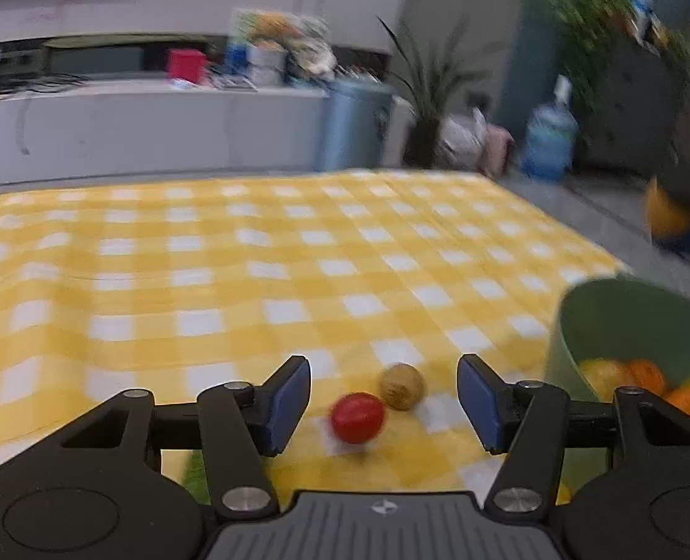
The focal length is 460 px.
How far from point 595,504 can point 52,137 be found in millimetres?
1695

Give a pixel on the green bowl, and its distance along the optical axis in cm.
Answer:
(659, 330), 28.0 cm

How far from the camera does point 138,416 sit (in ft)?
0.284

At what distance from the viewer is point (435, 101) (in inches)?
77.57

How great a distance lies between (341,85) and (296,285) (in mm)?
1324

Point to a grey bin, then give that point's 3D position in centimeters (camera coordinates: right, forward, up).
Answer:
[356,127], at (3.5, 155.4, 53.0)

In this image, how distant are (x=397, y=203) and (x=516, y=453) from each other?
486 millimetres

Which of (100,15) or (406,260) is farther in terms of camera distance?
(100,15)

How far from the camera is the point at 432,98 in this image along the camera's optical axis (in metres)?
1.956

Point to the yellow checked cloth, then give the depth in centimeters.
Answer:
(195, 275), 35.2 centimeters

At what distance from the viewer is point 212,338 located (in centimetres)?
29.3

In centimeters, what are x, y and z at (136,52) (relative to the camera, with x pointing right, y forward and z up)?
(-84.6, 153.7, 87.8)

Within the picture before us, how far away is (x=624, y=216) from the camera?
206.8 cm

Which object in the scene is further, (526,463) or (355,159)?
(355,159)

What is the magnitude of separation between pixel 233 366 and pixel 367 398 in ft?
0.291

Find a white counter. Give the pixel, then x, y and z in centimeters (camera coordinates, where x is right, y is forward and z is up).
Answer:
[103, 132], at (-84.3, 137.9, 49.0)

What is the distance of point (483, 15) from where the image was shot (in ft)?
6.525

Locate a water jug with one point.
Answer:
[549,139]

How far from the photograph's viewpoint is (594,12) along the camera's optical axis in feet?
6.612

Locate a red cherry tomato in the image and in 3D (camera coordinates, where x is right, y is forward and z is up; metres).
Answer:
(356,417), at (0.005, 0.230, -0.071)

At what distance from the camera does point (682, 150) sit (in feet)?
10.709

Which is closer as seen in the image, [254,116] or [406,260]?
[406,260]

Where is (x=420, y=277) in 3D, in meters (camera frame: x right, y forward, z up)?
(0.066, 0.402, 0.002)
